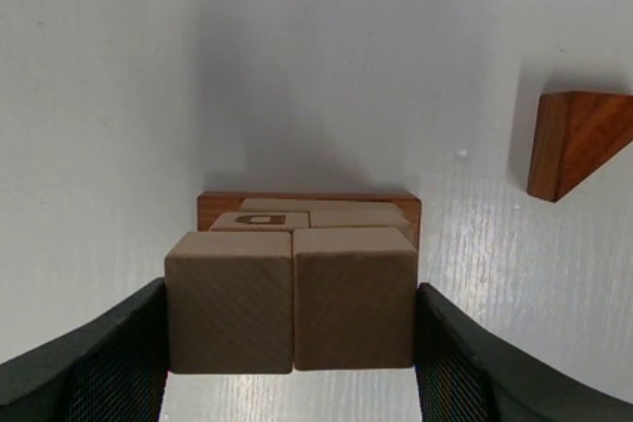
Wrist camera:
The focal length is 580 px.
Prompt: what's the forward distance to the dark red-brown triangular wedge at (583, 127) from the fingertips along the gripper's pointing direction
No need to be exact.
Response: about 3 inches

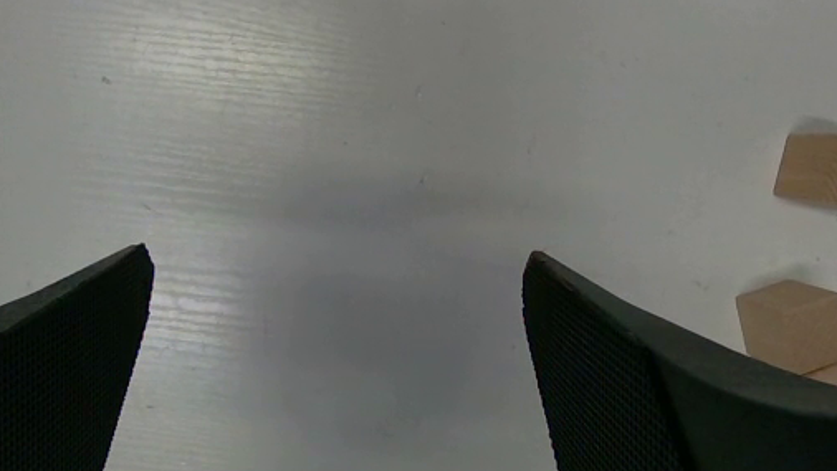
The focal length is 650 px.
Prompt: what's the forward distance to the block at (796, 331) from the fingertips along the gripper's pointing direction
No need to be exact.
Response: about 2 inches

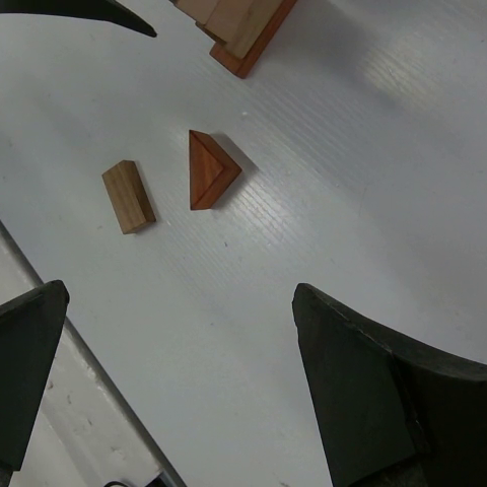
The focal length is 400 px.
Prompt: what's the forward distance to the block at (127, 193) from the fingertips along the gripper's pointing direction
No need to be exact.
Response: about 7 inches

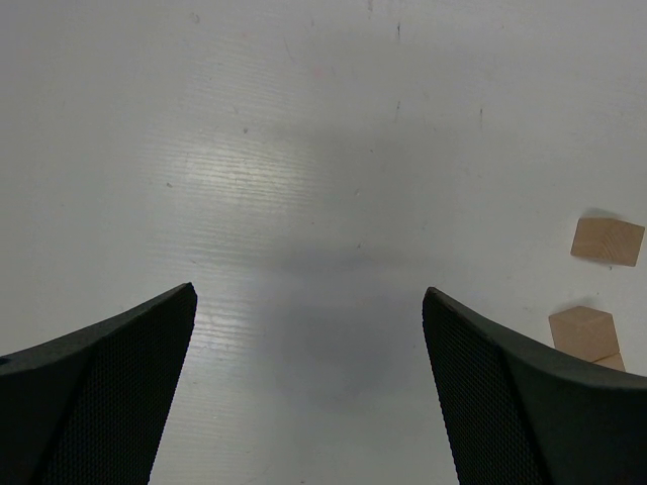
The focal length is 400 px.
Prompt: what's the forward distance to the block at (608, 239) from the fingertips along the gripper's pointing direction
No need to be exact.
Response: about 4 inches

